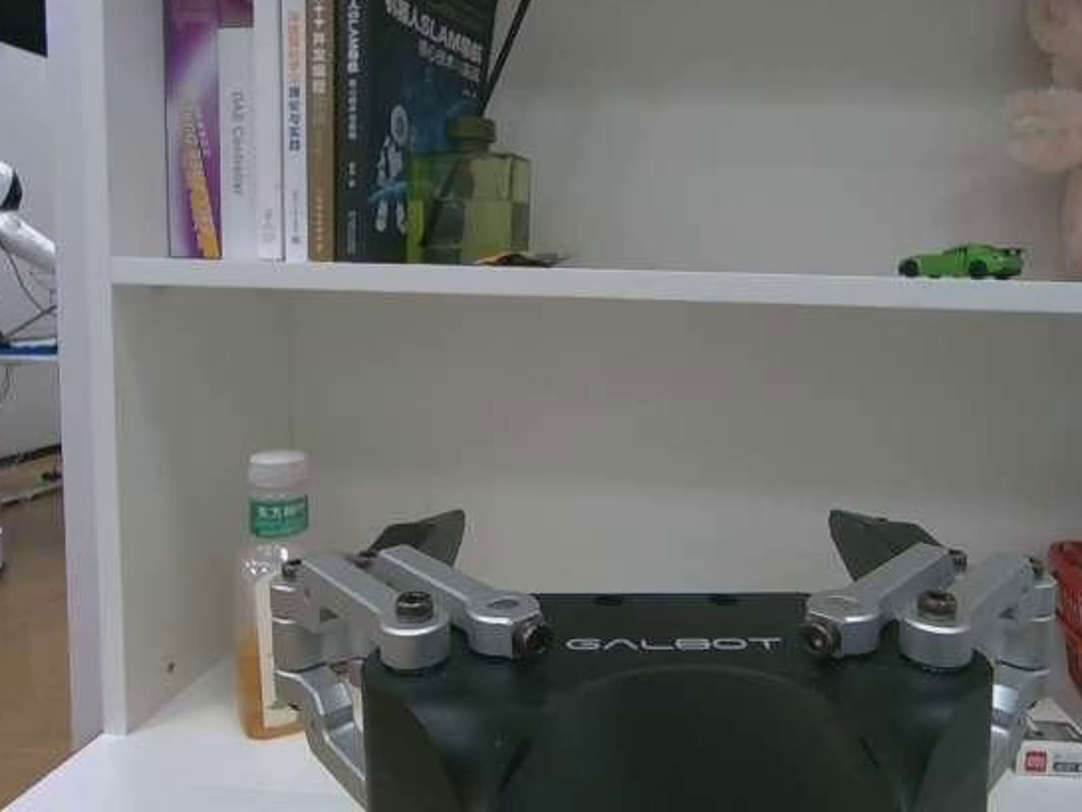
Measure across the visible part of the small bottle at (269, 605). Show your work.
Physical span ≈ 20.5 cm
Edges: (263, 738), (277, 452)
Span in the image = √((277 - 263)² + (738 - 452)²) = 286 px
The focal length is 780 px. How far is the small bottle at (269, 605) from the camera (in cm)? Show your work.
Depth = focal length × physical span / span in the image = 780 × 20.5 / 286 = 55.9 cm
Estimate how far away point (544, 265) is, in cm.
59.7
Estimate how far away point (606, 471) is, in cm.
74.8
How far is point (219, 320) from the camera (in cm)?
65.3
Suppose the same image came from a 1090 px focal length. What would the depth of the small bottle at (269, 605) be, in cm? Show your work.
Depth = focal length × physical span / span in the image = 1090 × 20.5 / 286 = 78.1 cm
